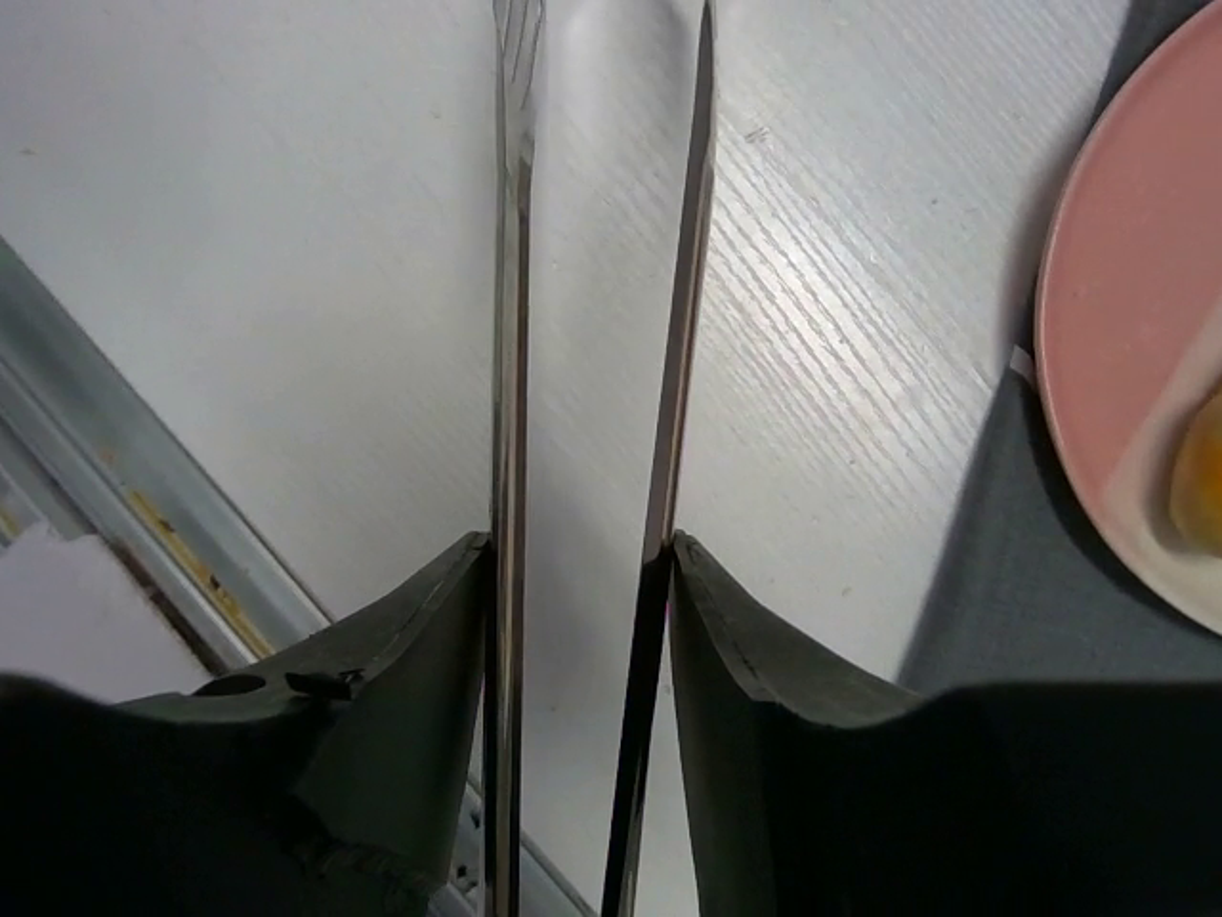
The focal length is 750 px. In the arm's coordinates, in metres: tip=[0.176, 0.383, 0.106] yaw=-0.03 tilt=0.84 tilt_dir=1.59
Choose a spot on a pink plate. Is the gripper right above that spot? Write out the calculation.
Pink plate: at (1131, 277)
Spot straight below the gripper: (607, 508)
Offset right in the picture ≈ 0.154 m
Offset up in the picture ≈ 0.071 m
Picture right, in the arm's axes = (cos(yaw), sin(yaw)) = (cos(-0.03), sin(-0.03)) = (1.000, -0.030)
Picture up, in the arm's axes = (-sin(yaw), cos(yaw)) = (0.030, 1.000)
Move = offset right · picture right + offset up · picture up = 0.154 · (1.000, -0.030) + 0.071 · (0.030, 1.000) = (0.156, 0.066) m
New position = tip + move = (0.176, 0.383) + (0.156, 0.066) = (0.332, 0.449) m
Distance to move = √(0.156² + 0.066²) = 0.169 m
Lined up (within 0.02 m)? 0.169 ≥ 0.02, so no
